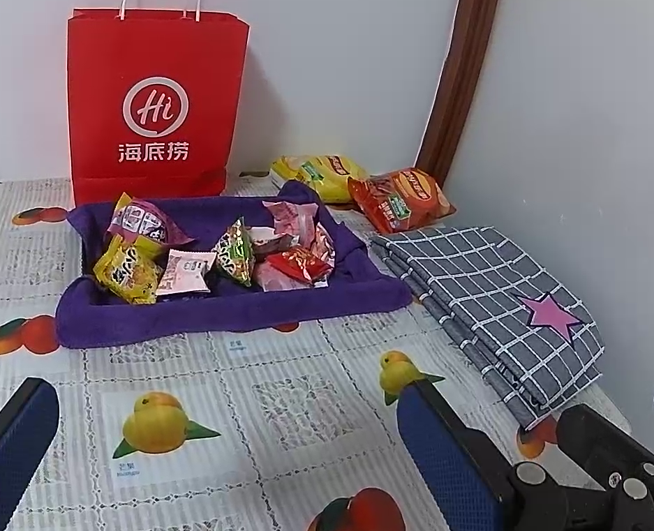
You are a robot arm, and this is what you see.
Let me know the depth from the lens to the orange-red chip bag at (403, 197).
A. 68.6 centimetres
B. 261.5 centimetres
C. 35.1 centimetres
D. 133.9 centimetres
A
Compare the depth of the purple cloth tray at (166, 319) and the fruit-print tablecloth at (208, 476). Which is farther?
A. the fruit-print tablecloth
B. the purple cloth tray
B
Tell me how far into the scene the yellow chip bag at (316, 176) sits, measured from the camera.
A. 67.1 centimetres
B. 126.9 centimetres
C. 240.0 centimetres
A
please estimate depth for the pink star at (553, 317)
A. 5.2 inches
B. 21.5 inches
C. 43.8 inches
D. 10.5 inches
B
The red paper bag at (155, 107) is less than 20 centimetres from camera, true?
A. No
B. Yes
A
